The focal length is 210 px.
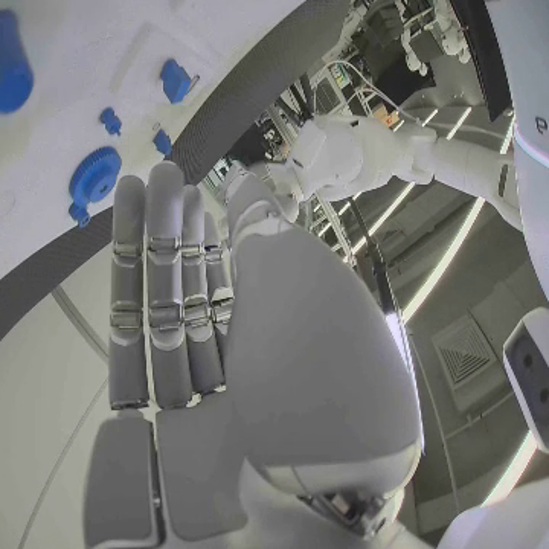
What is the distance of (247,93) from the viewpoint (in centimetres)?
35.7

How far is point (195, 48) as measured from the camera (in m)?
0.14

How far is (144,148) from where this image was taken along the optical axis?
0.707ft

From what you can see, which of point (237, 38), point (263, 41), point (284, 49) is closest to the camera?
point (237, 38)

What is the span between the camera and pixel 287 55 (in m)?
0.32

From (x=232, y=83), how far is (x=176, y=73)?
0.19 meters

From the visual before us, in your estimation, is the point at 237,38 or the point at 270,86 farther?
the point at 270,86

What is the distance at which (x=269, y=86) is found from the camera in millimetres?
408

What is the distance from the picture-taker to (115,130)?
122 millimetres

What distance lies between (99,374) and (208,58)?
2.476 feet

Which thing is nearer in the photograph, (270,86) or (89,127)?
(89,127)

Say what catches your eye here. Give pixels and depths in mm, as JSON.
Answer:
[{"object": "blue gear", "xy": [96, 176], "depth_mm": 145}]

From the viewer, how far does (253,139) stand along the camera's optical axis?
1.72m

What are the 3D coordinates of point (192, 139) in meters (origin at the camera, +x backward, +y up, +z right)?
(-0.343, 0.207, -0.155)

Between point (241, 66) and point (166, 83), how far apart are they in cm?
17.1

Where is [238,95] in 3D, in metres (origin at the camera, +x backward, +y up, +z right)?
(-0.334, 0.275, -0.066)

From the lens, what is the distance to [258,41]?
21.4cm
